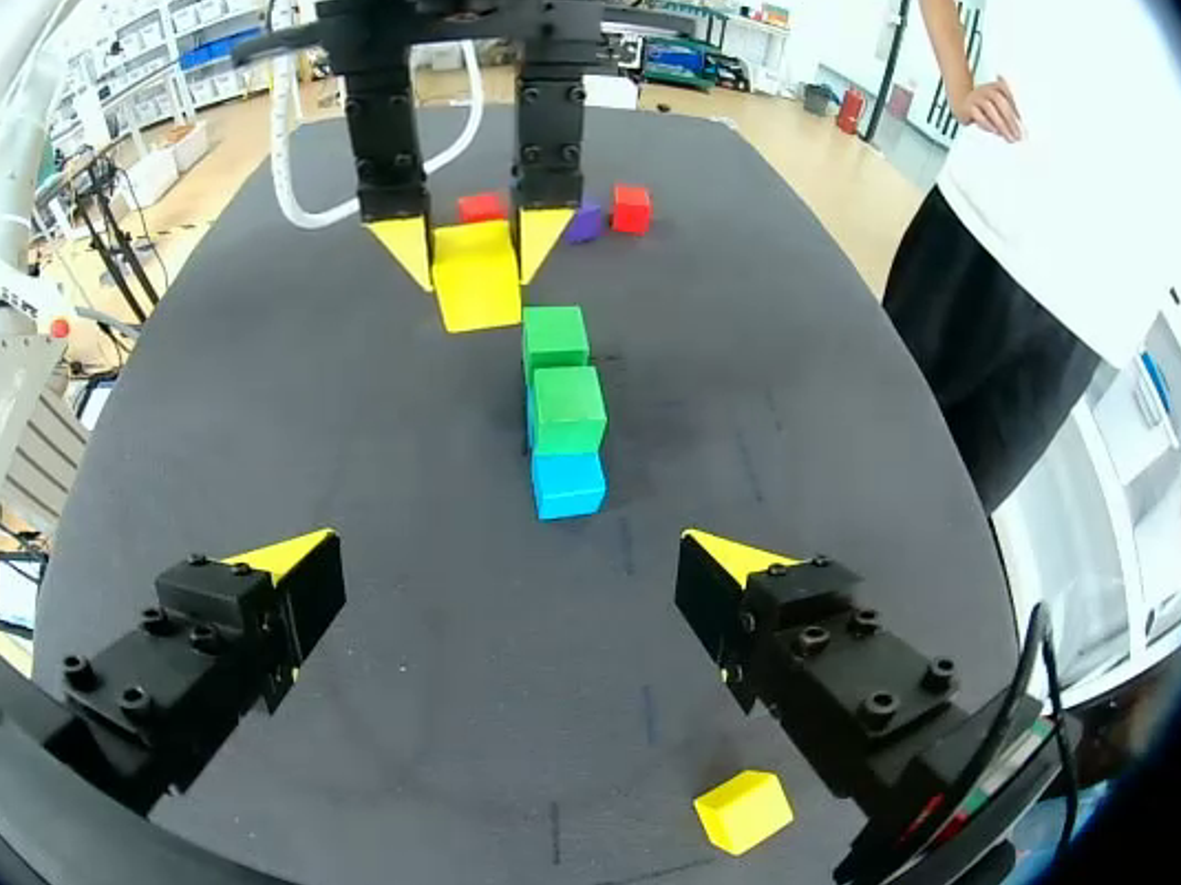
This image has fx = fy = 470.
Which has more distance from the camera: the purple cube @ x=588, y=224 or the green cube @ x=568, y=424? The purple cube
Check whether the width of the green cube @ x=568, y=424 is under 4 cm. Yes
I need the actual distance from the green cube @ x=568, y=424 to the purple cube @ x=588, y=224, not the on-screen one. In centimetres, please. 22.3 cm
